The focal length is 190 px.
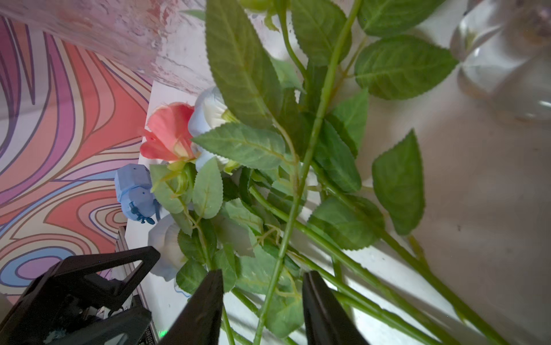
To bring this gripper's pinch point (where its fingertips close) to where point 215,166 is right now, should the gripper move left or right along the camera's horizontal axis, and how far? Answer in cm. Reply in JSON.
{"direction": "left", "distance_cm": 4.6}

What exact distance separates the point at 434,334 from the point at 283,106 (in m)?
0.140

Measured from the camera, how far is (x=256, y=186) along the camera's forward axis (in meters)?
0.191

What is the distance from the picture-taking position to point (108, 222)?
52.3cm

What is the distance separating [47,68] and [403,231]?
1.911 feet

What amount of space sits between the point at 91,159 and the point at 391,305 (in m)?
0.600

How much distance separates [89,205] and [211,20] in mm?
591

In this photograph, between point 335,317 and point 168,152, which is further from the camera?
point 168,152

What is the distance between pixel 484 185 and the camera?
9.6 cm

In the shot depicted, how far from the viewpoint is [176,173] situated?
0.193 metres

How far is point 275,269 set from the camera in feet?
0.461

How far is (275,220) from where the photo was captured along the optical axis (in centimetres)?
15.9

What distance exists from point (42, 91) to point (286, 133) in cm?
52.0

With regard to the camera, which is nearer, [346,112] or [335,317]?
[335,317]

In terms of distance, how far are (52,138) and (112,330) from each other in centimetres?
45.0

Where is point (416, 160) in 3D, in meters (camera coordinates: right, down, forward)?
(0.060, -0.004, 0.077)

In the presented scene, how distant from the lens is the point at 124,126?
473mm

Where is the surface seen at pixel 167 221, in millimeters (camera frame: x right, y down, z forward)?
(-109, 51, 213)

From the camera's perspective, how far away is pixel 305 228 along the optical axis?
0.144 m

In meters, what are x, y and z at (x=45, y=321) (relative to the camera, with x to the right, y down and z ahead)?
(-0.167, 0.106, 0.145)

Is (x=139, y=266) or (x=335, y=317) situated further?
(x=139, y=266)

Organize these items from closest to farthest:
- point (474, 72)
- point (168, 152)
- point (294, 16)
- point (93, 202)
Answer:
point (474, 72)
point (294, 16)
point (168, 152)
point (93, 202)

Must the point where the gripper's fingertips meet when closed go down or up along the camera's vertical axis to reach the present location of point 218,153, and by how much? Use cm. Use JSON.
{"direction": "up", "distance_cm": 6.1}

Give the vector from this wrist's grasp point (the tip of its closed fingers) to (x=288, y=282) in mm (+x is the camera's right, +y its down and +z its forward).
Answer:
(16, 25, 47)

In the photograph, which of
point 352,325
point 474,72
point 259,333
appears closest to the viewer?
point 352,325

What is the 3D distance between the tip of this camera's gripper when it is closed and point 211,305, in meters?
0.030

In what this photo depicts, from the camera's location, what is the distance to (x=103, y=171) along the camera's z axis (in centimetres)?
47.6
